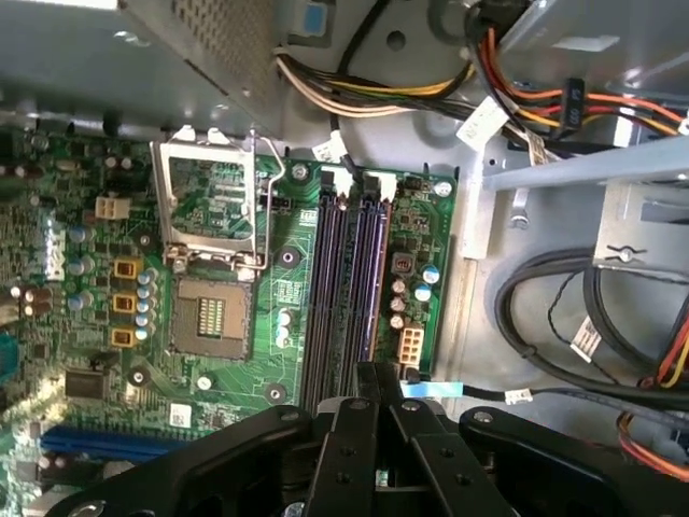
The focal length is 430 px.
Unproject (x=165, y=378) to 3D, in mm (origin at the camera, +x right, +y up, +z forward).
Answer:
(-98, -62, 229)

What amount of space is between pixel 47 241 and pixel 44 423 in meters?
0.102

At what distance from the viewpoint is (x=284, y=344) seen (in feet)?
0.738

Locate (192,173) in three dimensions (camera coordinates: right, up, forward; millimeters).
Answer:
(-77, 45, 213)

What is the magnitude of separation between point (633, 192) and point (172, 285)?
0.216m

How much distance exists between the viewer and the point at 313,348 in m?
0.219

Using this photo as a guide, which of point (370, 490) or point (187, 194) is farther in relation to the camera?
point (187, 194)

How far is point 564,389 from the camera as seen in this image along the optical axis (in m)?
0.220

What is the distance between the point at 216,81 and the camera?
0.119m

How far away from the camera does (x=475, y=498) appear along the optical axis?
0.239 feet

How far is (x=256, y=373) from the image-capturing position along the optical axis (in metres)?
0.228

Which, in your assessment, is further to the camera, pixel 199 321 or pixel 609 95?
pixel 199 321

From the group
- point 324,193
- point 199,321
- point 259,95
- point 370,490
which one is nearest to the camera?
point 370,490

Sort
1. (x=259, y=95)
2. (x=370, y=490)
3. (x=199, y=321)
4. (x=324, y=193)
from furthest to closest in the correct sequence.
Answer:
(x=199, y=321) > (x=324, y=193) > (x=259, y=95) > (x=370, y=490)

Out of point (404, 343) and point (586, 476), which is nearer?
point (586, 476)

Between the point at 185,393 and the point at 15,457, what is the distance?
0.106 m

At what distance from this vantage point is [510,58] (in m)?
0.168

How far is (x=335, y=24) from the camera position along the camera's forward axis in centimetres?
21.1

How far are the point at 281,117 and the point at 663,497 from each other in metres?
0.201

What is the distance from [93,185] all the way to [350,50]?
0.481 ft

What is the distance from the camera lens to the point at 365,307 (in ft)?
0.704

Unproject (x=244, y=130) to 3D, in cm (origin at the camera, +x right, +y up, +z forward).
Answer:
(-4.3, 5.7, 18.3)

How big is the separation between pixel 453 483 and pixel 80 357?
223 millimetres
